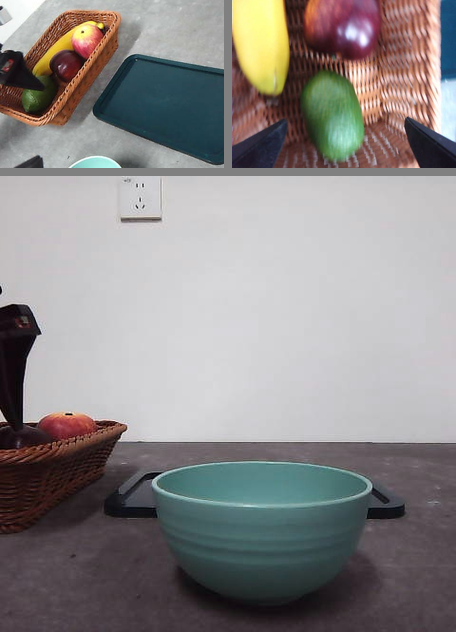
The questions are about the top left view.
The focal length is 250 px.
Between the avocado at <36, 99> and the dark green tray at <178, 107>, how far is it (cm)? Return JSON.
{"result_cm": 27.4}
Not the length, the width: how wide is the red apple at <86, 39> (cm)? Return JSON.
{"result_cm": 5.7}
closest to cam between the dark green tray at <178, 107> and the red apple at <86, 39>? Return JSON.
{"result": "dark green tray"}
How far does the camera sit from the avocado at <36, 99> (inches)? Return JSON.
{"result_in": 19.6}
